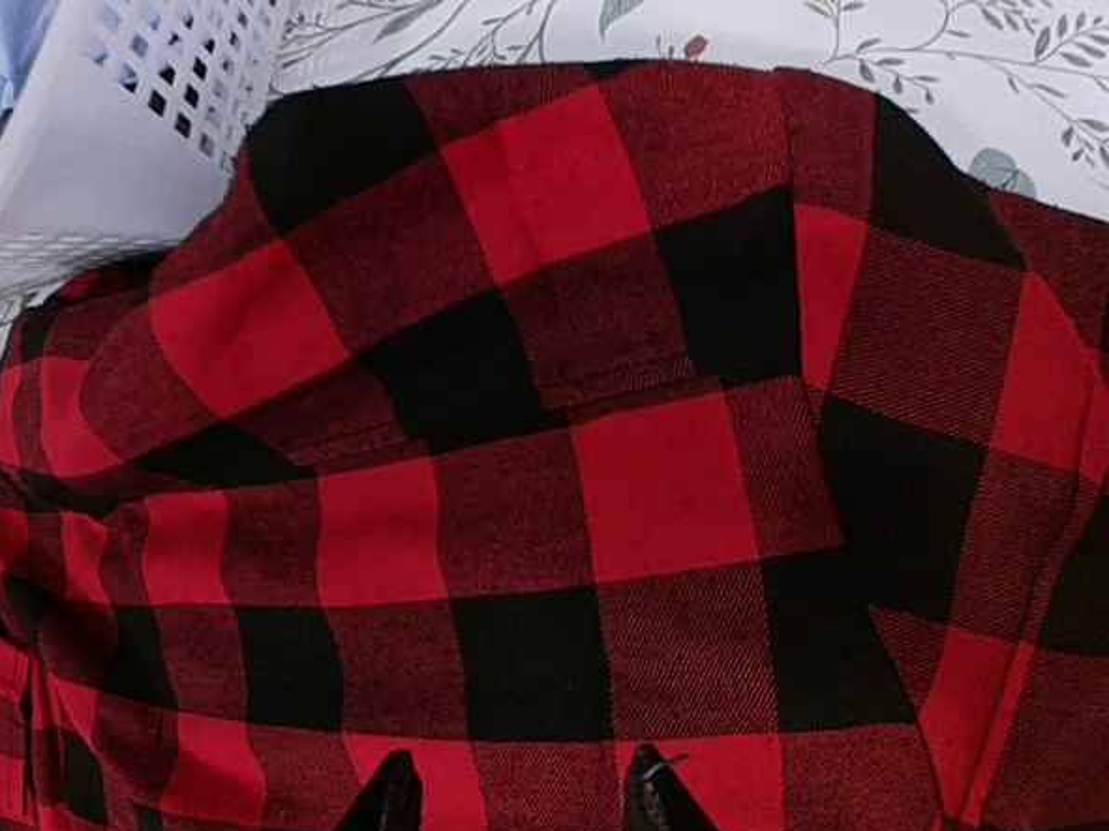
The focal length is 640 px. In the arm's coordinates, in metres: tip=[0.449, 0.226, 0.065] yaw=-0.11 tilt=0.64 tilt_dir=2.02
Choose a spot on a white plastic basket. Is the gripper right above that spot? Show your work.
White plastic basket: pixel (109, 160)
Spot straight below the gripper: (602, 685)
Error right in the image ≈ -0.107 m
Error up in the image ≈ 0.132 m
Image right, in the arm's axes = (cos(yaw), sin(yaw)) = (cos(-0.11), sin(-0.11)) = (0.994, -0.110)
Image up, in the arm's axes = (-sin(yaw), cos(yaw)) = (0.110, 0.994)
Move = error right × image right + error up × image up = -0.107 × (0.994, -0.110) + 0.132 × (0.110, 0.994) = (-0.092, 0.143) m
New position = tip + move = (0.449, 0.226) + (-0.092, 0.143) = (0.357, 0.369) m
Distance to move = √((-0.092)² + 0.143²) = 0.170 m
Lined up (within 0.02 m)? 0.170 ≥ 0.02, so no
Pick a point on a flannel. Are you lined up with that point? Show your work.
Flannel: pixel (577, 413)
Spot straight below the gripper: (602, 685)
Error right in the image ≈ -0.005 m
Error up in the image ≈ 0.065 m
Image right, in the arm's axes = (cos(yaw), sin(yaw)) = (cos(-0.11), sin(-0.11)) = (0.994, -0.110)
Image up, in the arm's axes = (-sin(yaw), cos(yaw)) = (0.110, 0.994)
Move = error right × image right + error up × image up = -0.005 × (0.994, -0.110) + 0.065 × (0.110, 0.994) = (0.002, 0.065) m
New position = tip + move = (0.449, 0.226) + (0.002, 0.065) = (0.451, 0.291) m
Distance to move = √(0.002² + 0.065²) = 0.065 m
Lined up (within 0.02 m)? 0.065 ≥ 0.02, so no
